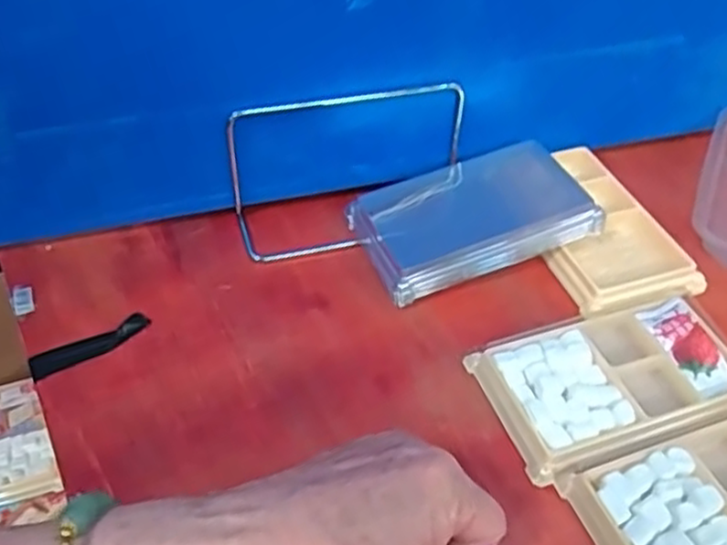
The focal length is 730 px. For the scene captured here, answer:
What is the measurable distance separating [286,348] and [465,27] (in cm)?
21.8

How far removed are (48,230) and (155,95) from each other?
0.117 meters

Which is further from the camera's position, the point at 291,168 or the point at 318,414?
the point at 291,168

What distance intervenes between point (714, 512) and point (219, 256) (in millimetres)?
303

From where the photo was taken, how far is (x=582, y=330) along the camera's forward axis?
400 mm

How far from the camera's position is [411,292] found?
41.9 cm

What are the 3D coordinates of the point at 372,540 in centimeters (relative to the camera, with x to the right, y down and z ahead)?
(0.3, 9.0, 24.3)

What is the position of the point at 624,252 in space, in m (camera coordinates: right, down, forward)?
(0.165, -0.012, 0.461)

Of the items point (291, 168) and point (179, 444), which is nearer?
point (179, 444)

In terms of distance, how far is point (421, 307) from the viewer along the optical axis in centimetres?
42.4

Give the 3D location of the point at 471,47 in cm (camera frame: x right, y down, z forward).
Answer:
(6.6, -13.9, 44.7)

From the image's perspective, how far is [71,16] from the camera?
330 millimetres

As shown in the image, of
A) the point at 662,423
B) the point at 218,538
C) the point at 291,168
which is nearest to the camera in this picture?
the point at 218,538

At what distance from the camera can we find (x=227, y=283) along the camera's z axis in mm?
438

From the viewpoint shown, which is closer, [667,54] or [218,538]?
[218,538]

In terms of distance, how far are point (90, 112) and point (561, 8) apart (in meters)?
0.285

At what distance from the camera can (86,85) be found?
1.256 feet

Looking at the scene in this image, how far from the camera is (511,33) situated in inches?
17.65

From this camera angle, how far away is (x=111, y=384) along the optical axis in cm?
38.2

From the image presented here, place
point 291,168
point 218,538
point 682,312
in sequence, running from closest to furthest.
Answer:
point 218,538 → point 682,312 → point 291,168

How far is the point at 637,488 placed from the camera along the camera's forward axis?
33.6cm

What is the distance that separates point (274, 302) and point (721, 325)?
26.1cm

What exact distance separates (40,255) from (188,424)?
0.164 meters
